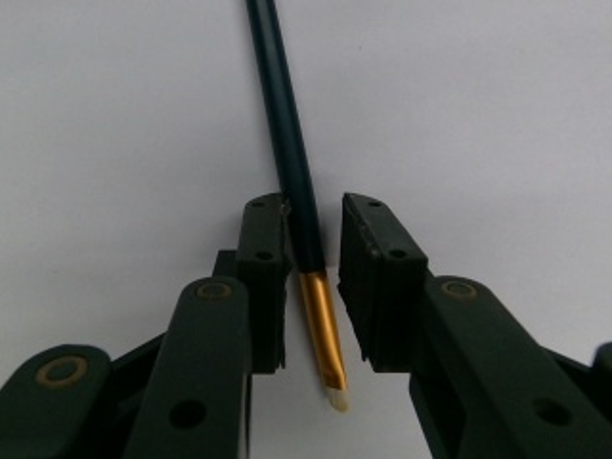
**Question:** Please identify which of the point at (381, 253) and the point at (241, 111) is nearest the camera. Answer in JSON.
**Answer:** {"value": "point at (381, 253)"}

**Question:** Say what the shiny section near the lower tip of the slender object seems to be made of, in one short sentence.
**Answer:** It seems to be made of metal.

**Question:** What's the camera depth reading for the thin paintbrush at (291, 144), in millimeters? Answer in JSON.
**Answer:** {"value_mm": 104}

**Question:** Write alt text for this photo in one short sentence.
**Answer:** A thin brush with a dark handle and a gold band lies on a pale surface between two black gripper jaws.

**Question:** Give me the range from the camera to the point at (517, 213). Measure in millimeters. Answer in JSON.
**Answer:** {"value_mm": 122}

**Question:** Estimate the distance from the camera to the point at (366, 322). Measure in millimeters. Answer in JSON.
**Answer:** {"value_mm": 78}

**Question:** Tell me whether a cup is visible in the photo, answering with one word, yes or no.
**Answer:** No

